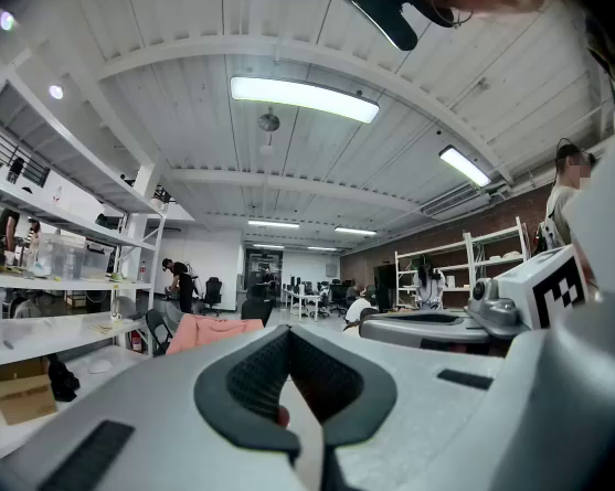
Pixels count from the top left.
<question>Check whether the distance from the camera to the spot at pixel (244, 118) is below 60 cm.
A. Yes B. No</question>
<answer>B</answer>
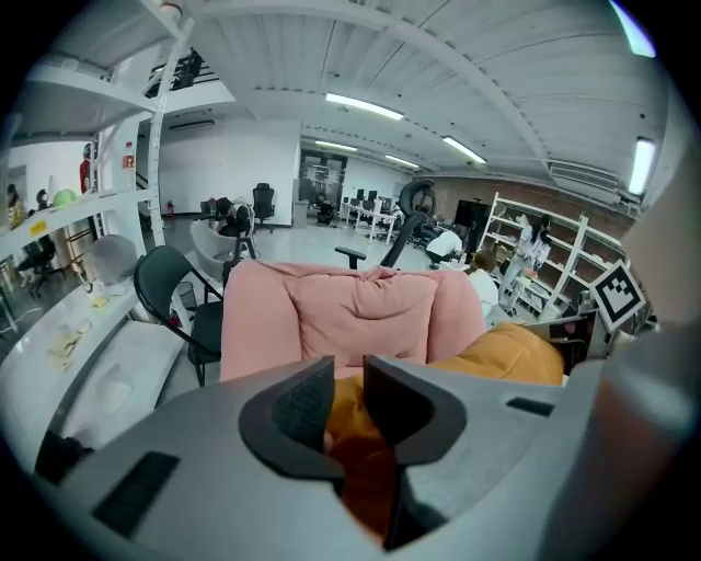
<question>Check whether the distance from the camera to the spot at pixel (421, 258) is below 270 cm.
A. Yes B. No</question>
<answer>B</answer>
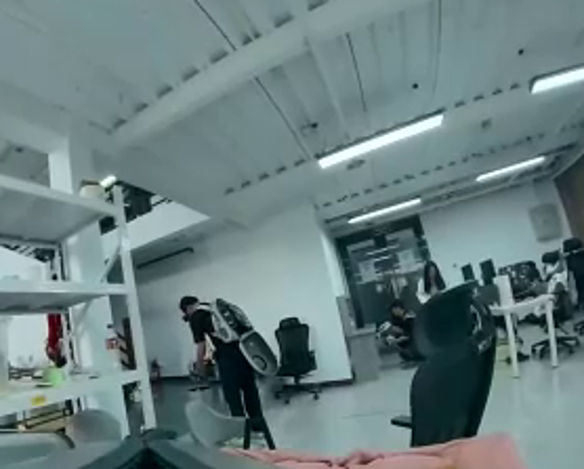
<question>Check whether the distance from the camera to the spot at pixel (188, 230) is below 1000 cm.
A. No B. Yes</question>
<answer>B</answer>
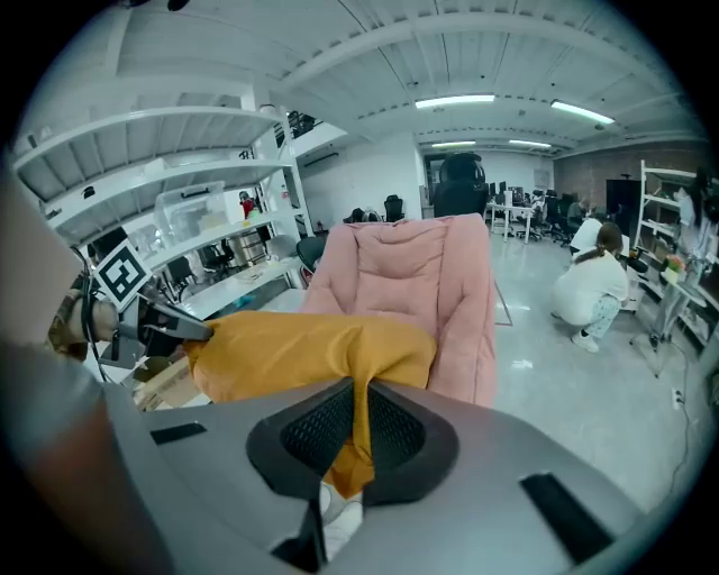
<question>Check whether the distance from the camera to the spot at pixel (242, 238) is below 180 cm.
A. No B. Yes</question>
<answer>A</answer>
